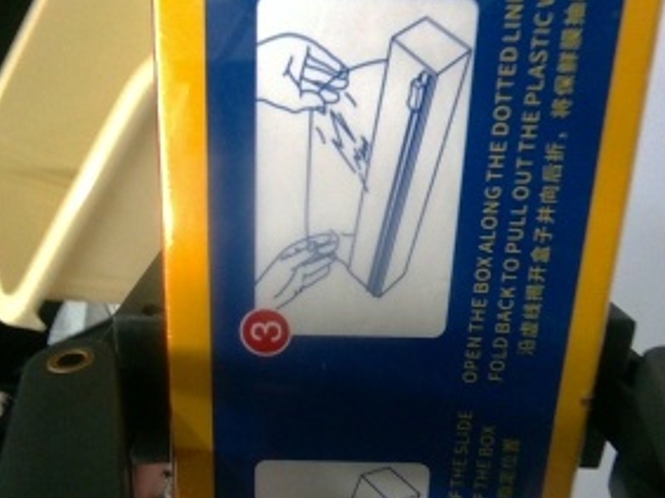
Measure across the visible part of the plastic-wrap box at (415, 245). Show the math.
Physical size ≈ 5.5 cm
Opposite edges: (166, 245), (614, 245)
Apparent size = 614 - 166 = 448 px
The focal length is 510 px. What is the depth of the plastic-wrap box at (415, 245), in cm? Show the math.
Distance = focal length · physical size / apparent size = 510 · 5.5 / 448 = 6.3 cm
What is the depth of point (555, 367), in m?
0.067
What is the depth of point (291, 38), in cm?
5.8
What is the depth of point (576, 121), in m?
0.058
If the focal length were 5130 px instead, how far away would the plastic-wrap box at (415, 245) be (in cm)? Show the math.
Distance = focal length · physical size / apparent size = 5130 · 5.5 / 448 = 63.0 cm
